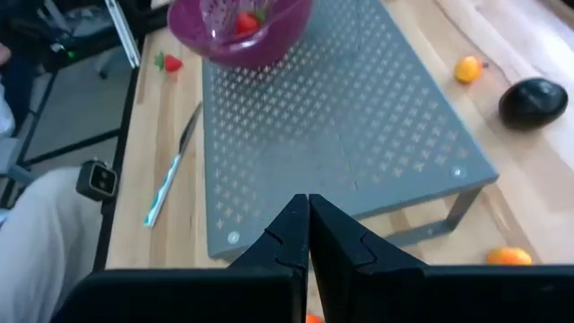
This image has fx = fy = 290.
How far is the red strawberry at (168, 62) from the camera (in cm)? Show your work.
Real size ≈ 4.9 cm
Opposite edges: (155, 59), (180, 66)
Size in the image = √((180 - 155)² + (66 - 59)²) = 26 px
Distance from the camera = focal length × real size / size in the image = 290 × 4.9 / 26 = 54.7 cm
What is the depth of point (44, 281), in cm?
63.5
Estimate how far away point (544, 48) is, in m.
0.387
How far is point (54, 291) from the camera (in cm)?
66.0
